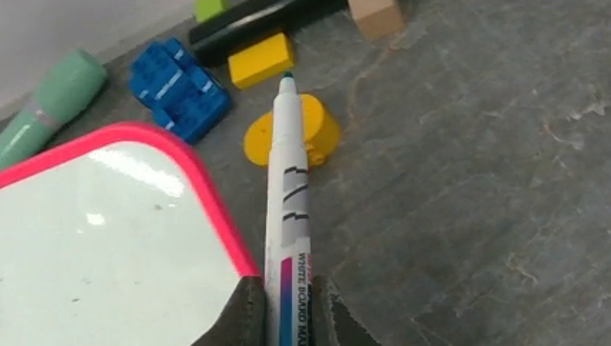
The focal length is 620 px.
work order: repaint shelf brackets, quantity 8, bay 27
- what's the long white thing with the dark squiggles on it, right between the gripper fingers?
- it's a whiteboard marker.
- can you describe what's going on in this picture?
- a gripper at the bottom is around a white marker, over a dark grey surface with pale streaks. there's a white panel with a pinkish-red rim on the left, and a bunch of colorful bits like yellow, blue and green pieces toward the top.
- Tell me the distance from the camera to the marker at (288, 202). (in metres)
- Roughly 0.147 m.
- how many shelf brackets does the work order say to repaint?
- it says to repaint 8 shelf brackets.
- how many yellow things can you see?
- two
